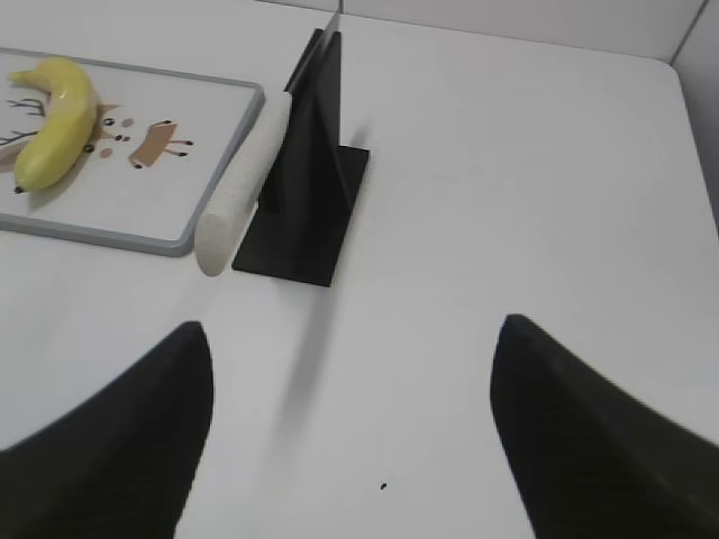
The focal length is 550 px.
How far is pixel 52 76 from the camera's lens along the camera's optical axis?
518 mm

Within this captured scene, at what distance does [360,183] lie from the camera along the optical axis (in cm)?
49.0

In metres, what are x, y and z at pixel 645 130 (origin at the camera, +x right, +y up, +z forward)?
(0.282, 0.117, 0.552)

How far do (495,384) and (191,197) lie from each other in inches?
15.56

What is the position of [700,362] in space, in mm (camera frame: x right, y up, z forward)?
(241, -81, 395)

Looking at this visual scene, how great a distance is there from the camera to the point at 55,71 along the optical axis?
521mm

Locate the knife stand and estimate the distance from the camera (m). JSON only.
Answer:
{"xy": [309, 168], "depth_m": 0.408}

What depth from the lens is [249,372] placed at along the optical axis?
1.235 ft

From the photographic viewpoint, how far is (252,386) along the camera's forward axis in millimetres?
370

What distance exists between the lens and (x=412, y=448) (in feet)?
1.14

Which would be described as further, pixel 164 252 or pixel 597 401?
pixel 164 252

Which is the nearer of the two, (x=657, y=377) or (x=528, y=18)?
(x=657, y=377)

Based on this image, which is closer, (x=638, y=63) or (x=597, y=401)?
(x=597, y=401)

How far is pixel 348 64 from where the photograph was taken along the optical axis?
1.990ft

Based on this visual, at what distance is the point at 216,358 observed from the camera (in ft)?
1.25

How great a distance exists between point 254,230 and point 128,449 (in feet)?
1.24

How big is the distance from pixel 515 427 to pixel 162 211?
0.40m

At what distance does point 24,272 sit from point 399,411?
300 millimetres
